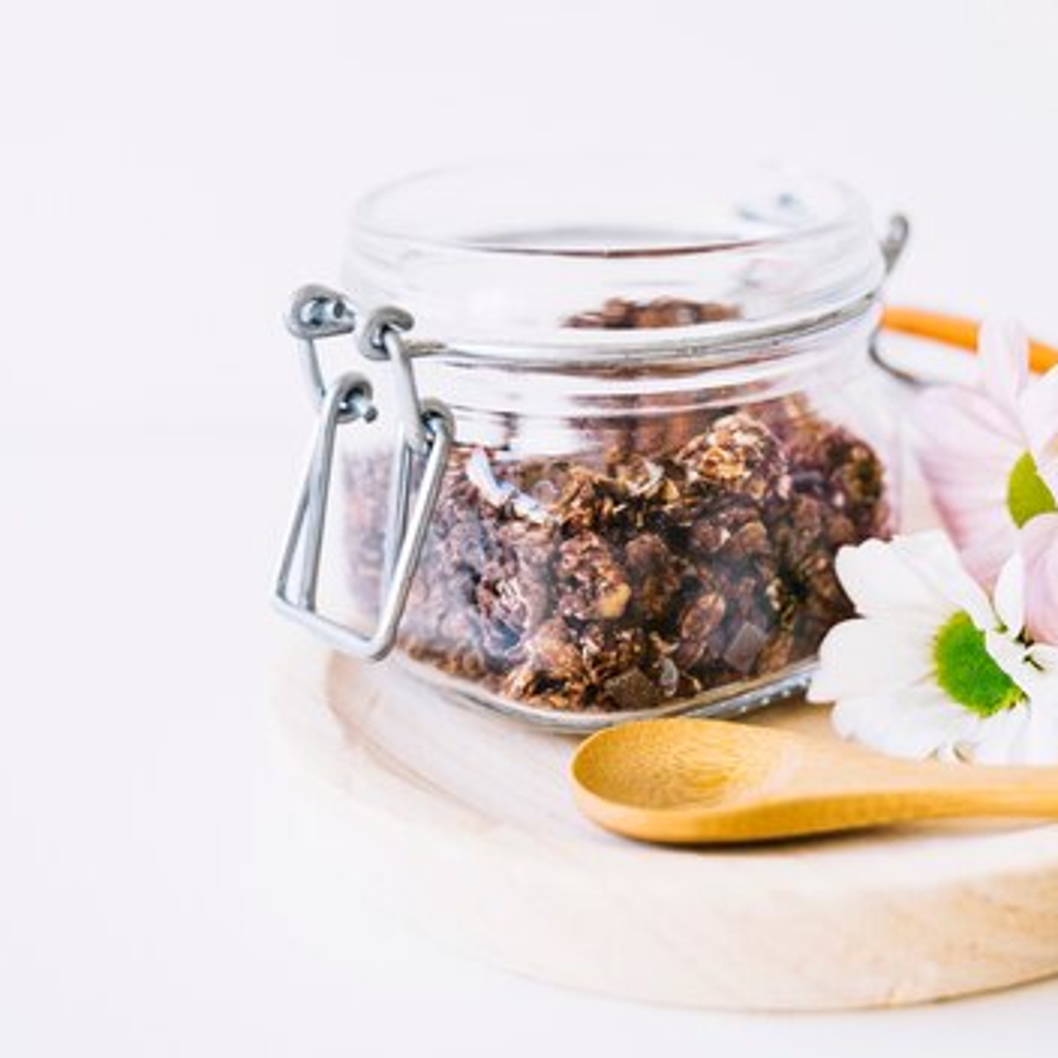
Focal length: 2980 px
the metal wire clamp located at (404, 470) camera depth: 442 mm
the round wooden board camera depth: 391 mm
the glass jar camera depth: 435 mm
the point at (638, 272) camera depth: 433 mm
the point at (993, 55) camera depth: 643 mm
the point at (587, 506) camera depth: 427 mm
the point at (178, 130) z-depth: 648 mm
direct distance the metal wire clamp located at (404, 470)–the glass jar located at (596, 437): 30 mm
